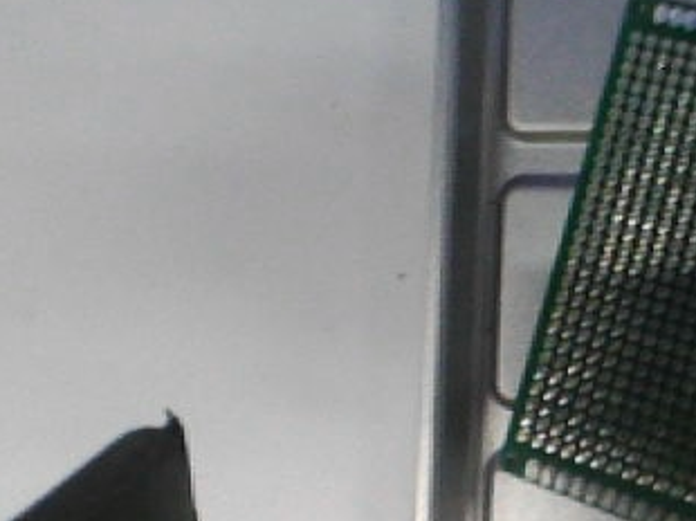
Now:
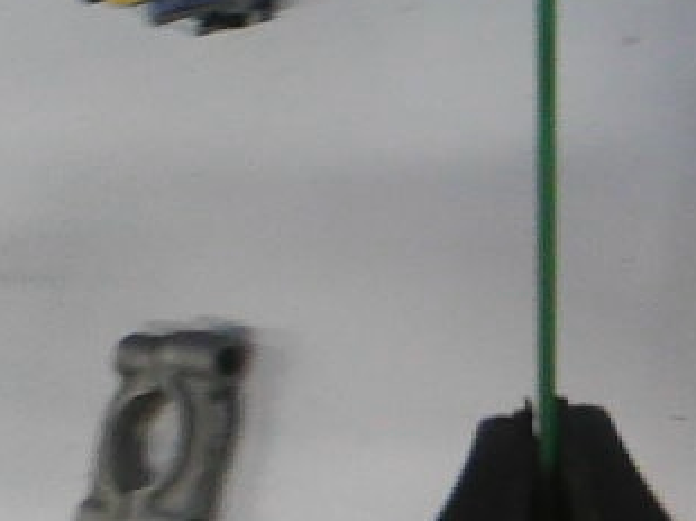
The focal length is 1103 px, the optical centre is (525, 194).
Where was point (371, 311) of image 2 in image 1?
[28, 178]
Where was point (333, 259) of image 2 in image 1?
out of view
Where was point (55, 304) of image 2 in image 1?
out of view
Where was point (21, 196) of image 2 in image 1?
out of view
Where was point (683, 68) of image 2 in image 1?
out of view
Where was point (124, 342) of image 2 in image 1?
out of view
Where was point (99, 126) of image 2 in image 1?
out of view
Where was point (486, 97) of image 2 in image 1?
out of view
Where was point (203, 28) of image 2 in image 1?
out of view
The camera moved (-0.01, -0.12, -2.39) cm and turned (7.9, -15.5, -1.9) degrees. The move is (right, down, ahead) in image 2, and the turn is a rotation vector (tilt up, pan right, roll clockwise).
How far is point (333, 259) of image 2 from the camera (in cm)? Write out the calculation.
In image 1: out of view, so can't triangulate
Estimated depth ≈ 27.1 cm
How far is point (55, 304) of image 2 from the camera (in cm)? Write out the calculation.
In image 1: out of view, so can't triangulate
Estimated depth ≈ 32.7 cm
